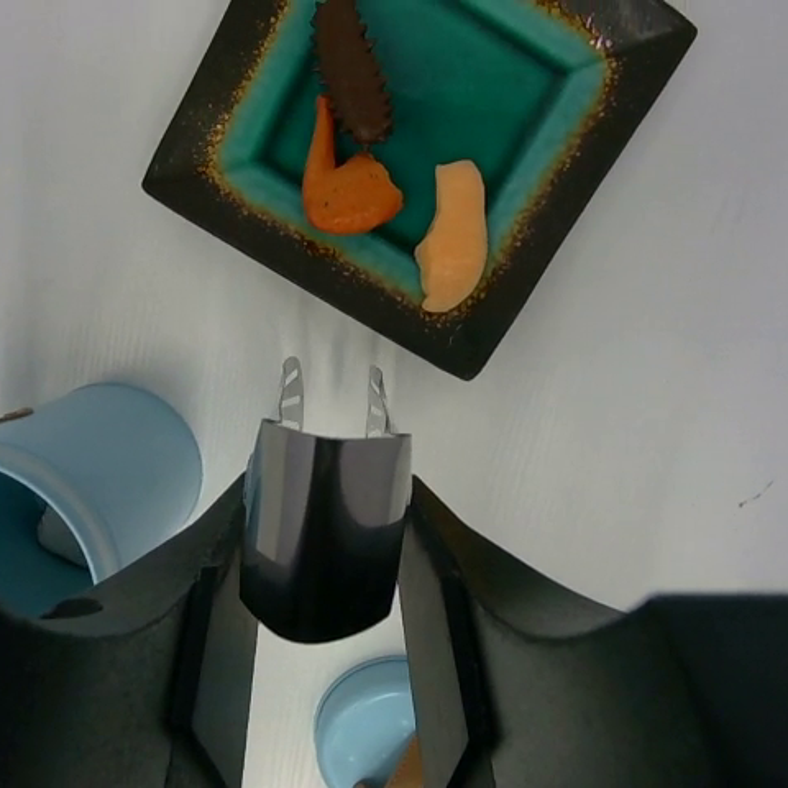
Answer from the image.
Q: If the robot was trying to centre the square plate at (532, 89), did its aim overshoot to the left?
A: yes
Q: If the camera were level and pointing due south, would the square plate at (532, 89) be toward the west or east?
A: west
